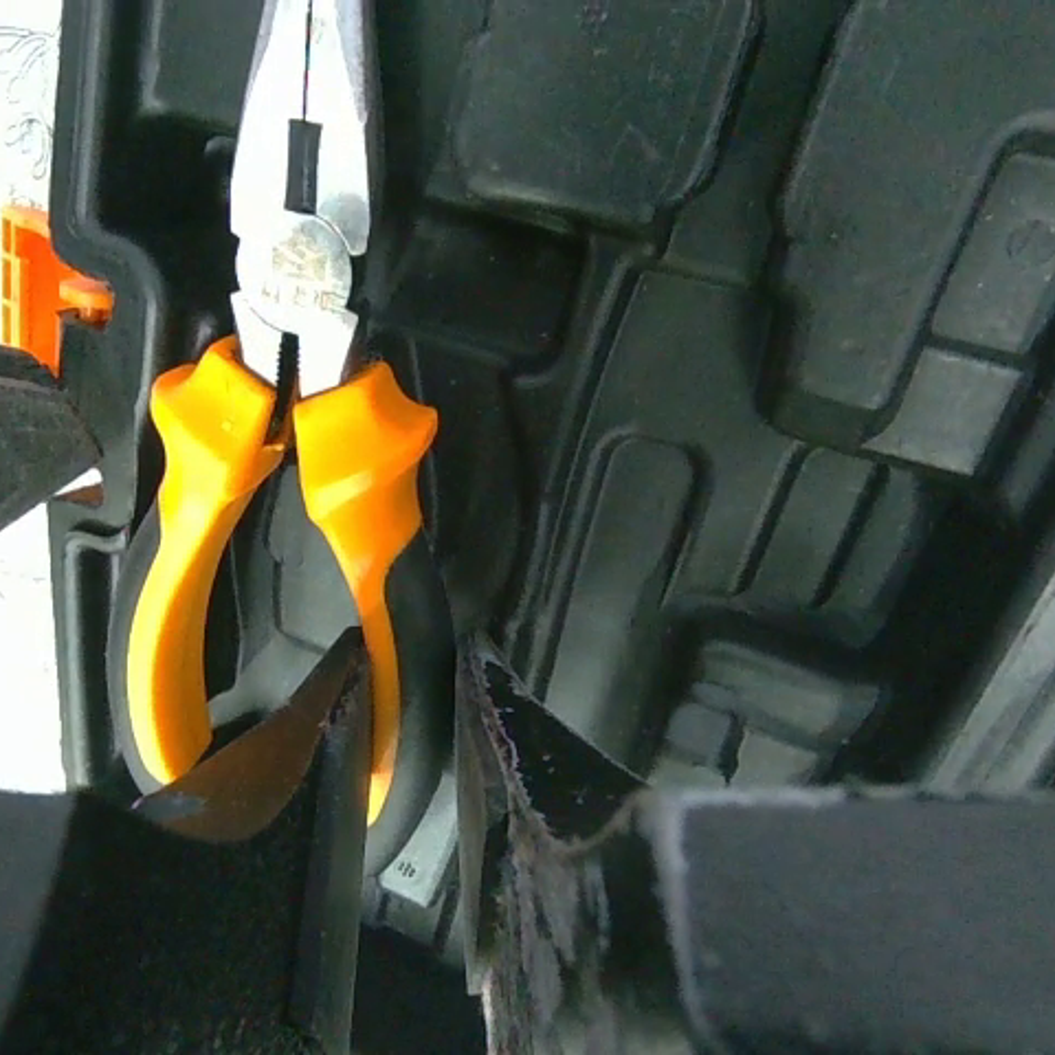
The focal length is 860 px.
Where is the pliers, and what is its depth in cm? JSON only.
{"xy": [306, 148], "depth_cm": 10.6}
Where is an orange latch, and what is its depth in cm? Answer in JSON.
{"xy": [42, 286], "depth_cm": 14.6}
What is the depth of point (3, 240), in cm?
14.7
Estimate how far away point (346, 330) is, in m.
0.114
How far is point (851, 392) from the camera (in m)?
0.104
